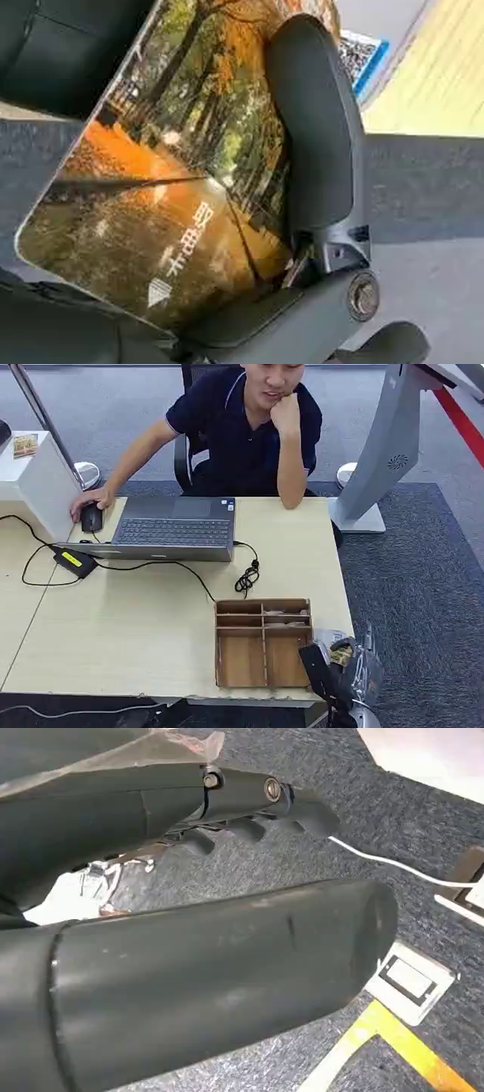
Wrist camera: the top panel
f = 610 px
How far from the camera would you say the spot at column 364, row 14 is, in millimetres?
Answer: Approx. 155 mm
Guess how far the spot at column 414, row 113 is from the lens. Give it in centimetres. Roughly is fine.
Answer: Approx. 23 cm
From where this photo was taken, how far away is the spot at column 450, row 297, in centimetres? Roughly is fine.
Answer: Approx. 210 cm
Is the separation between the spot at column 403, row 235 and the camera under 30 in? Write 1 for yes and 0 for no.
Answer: 0
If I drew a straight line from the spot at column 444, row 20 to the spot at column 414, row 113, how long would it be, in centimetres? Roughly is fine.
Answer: Approx. 4 cm
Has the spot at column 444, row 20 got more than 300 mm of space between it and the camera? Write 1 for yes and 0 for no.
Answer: 0
